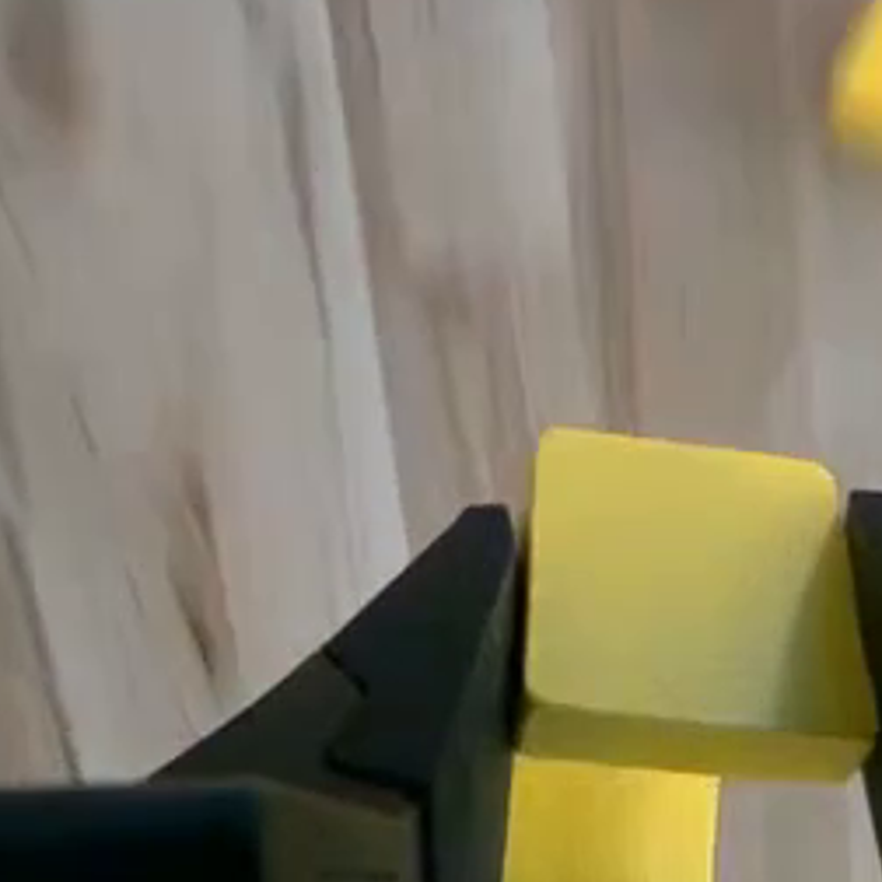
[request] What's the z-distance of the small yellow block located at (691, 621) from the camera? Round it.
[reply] 9 cm
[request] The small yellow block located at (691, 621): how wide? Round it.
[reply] 3 cm
